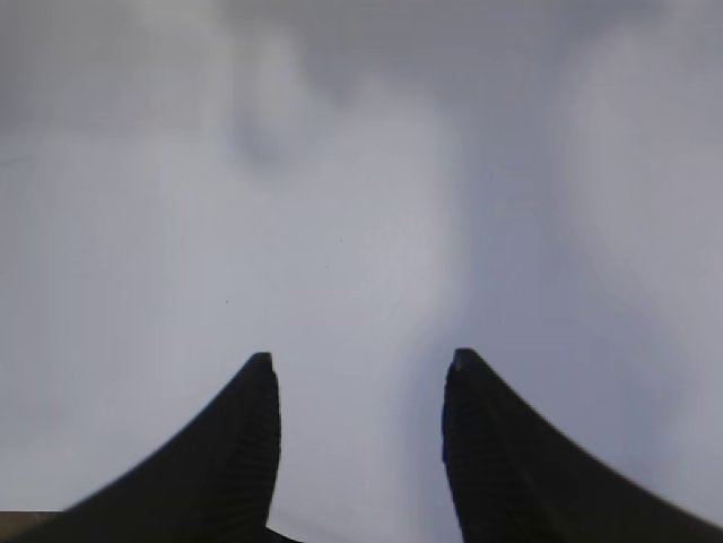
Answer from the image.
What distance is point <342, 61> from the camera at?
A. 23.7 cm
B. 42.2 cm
A.

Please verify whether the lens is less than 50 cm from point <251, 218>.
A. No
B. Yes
B.

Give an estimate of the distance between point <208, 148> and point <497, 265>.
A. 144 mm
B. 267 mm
A.

